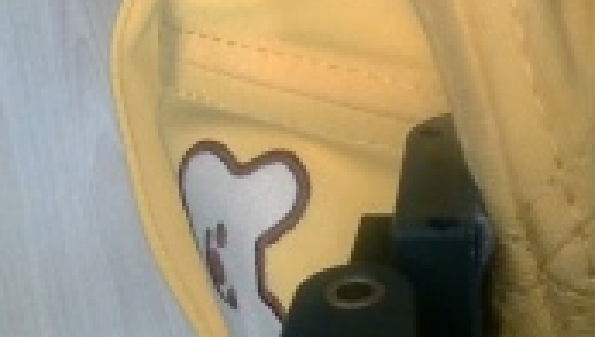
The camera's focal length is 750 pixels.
**From the viewpoint of this shot, is the point at (x=545, y=197) under 0.2 m away? (yes/no)**
yes

**Estimate the camera's range to the point at (x=104, y=287). Measure in m.**
0.420

**Is the point at (x=228, y=73) nearer to the camera than the point at (x=517, y=166), or the other way round?**
point at (x=517, y=166)

**Estimate the camera's range to the point at (x=204, y=42). Measure in m.**
0.144

**How far are the point at (x=545, y=197) and the point at (x=538, y=139) from each other, in m?**
0.007

**Judging from the image, how far is the point at (x=204, y=42) from the point at (x=104, y=287), in m?**
0.299

**quick q: the point at (x=538, y=139) under 0.18 m from the cam? (yes/no)**
yes

